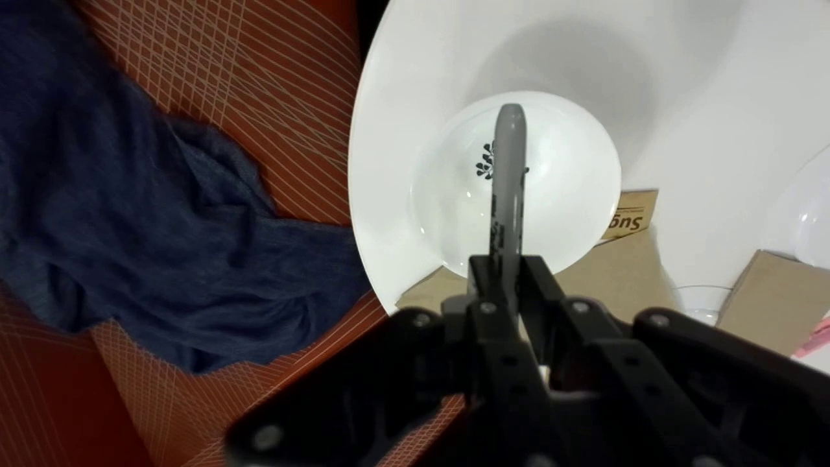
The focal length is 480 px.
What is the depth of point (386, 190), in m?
0.409
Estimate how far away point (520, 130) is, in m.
0.165
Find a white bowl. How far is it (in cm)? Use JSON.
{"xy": [572, 179], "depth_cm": 36.8}
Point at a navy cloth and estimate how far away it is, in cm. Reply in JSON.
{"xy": [148, 242], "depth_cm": 69.7}
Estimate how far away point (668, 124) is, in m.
0.375
